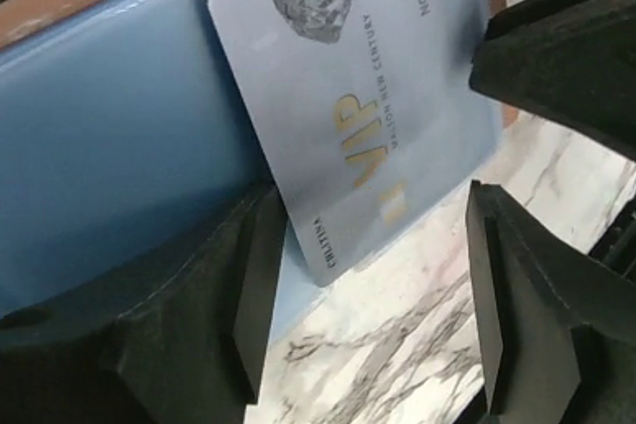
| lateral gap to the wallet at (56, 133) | 51 millimeters left. |
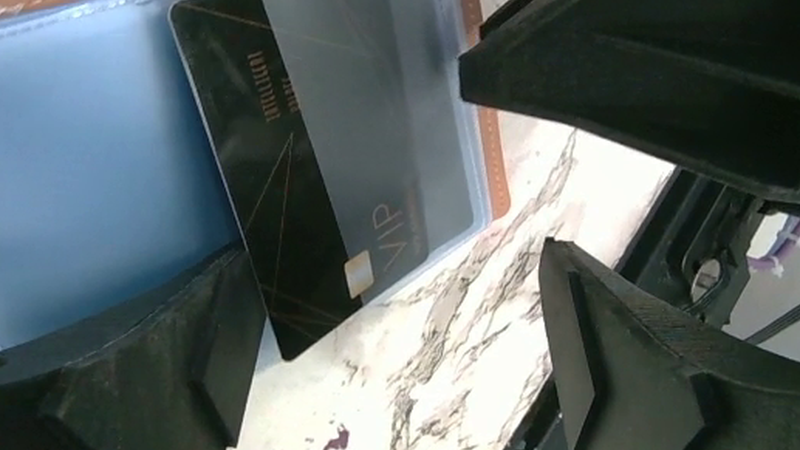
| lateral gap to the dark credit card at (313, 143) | 21 millimeters left. |
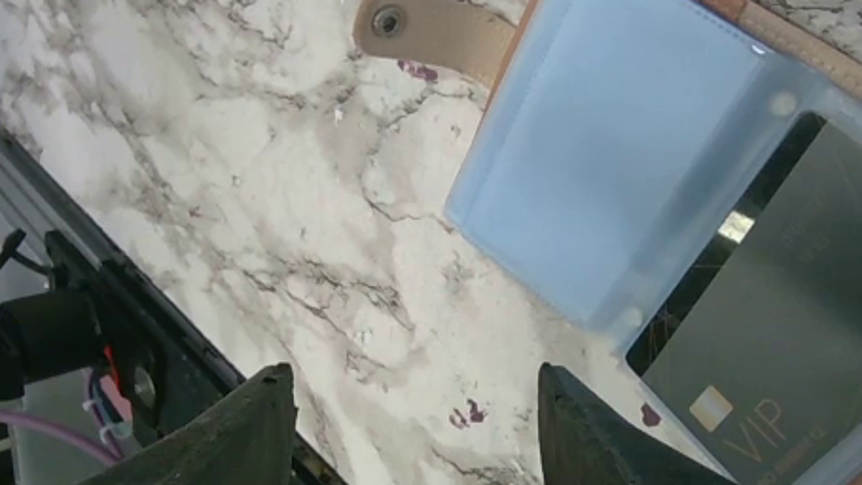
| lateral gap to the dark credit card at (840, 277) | 94 millimeters right. |
